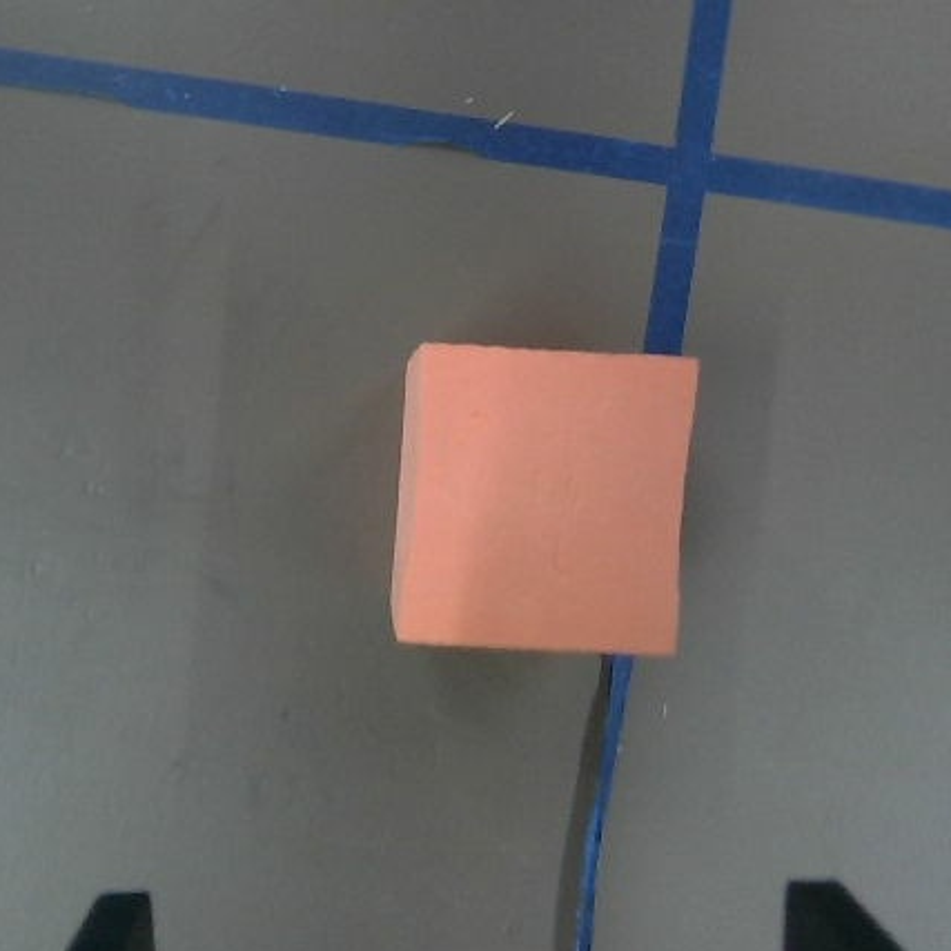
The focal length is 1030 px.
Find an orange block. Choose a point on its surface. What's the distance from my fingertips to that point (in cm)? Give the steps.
Where the fingertips would meet: pixel (462, 910), depth ≈ 16.0 cm
Orange block: pixel (542, 457), depth ≈ 21.4 cm
Ahead = object depth - fingertip depth = 21.4 - 16.0 = 5.4 cm
Right of the fingertips ≈ 2.1 cm
Down from the fingertips ≈ -7.4 cm
Straight-line distance = √(ahead² + right² + down²) = √(5.4² + 2.1² + (-7.4)²) = 9.4 cm
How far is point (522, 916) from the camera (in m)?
0.283
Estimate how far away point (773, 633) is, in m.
0.278
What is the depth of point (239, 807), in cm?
27.8
